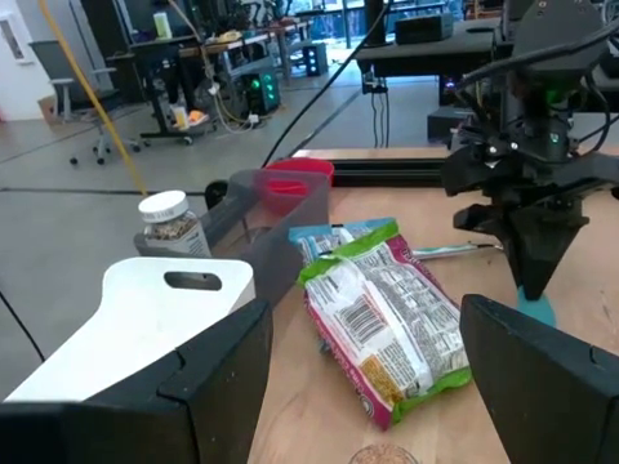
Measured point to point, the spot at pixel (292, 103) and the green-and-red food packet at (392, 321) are 500.3 cm apart.
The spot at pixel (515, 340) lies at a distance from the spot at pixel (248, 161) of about 354.3 cm.
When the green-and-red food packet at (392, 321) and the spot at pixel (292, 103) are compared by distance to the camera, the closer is the green-and-red food packet at (392, 321).
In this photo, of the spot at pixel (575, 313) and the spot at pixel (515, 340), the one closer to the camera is the spot at pixel (515, 340).
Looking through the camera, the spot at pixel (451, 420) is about 27.7 cm away.
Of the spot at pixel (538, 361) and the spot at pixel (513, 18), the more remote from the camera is the spot at pixel (513, 18).
